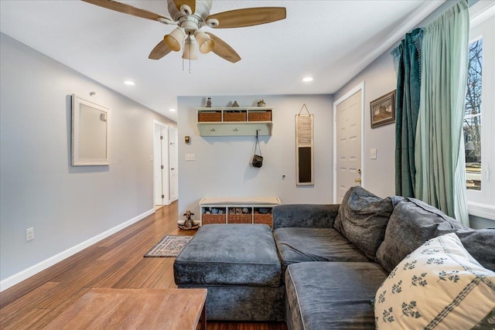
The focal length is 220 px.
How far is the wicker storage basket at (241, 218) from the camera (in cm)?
352.1
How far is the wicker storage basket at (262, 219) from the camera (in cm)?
351.6
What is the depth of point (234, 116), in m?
3.701
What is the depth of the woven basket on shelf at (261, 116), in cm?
369.5
